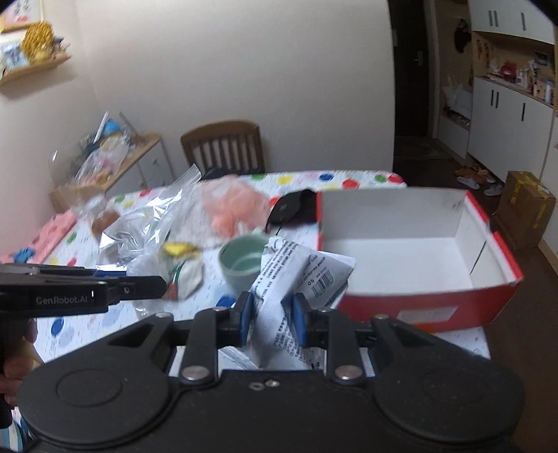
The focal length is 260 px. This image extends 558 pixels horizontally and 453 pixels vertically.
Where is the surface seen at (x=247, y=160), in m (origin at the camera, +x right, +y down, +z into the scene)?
(-0.145, -0.419, 1.356)

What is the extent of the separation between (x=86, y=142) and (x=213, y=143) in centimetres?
72.3

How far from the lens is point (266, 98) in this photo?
1.185 meters

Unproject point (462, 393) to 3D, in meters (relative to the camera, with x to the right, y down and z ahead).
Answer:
(0.043, 0.036, 0.040)

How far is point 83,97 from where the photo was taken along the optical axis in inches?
39.19

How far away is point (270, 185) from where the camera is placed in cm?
68.5

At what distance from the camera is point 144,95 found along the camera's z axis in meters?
1.148

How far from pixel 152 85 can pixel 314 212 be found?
47.87 inches

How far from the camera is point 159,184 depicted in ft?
4.221

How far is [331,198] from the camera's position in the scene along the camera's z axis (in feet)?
1.413

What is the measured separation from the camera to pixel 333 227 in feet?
1.511

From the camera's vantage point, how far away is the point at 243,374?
0.190 ft

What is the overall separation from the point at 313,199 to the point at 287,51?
93.6 centimetres

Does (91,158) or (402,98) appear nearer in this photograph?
(91,158)

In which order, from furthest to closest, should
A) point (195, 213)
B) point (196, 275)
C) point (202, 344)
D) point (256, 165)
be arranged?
point (256, 165), point (195, 213), point (196, 275), point (202, 344)

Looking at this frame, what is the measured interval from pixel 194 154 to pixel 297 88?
673 millimetres

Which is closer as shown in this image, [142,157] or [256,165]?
[142,157]

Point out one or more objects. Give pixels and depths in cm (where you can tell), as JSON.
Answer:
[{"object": "table", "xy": [362, 176], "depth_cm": 65.9}, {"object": "crumpled white packet", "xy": [296, 275]}]
